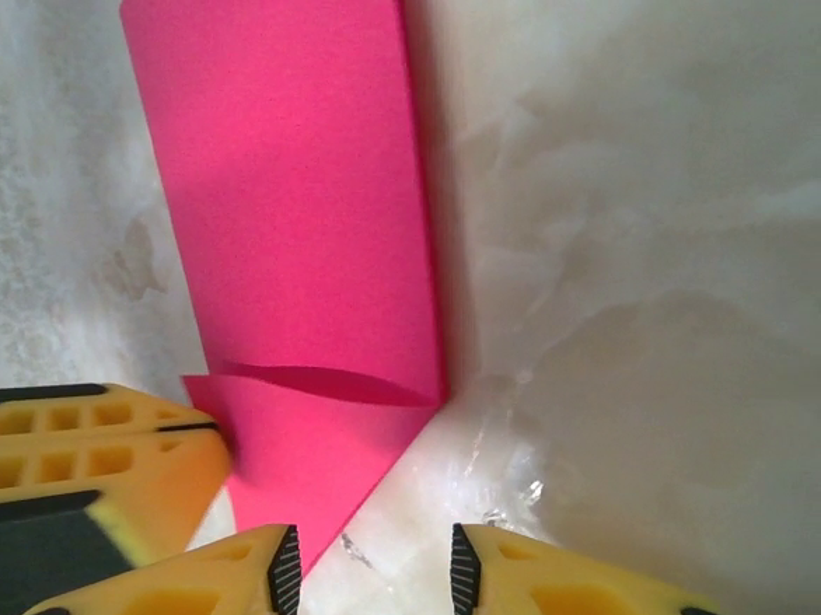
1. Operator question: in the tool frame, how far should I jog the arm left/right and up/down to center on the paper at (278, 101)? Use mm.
left 20mm / up 68mm
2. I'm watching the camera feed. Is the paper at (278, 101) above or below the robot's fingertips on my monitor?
above
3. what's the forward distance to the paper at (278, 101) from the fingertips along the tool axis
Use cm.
about 5.8cm
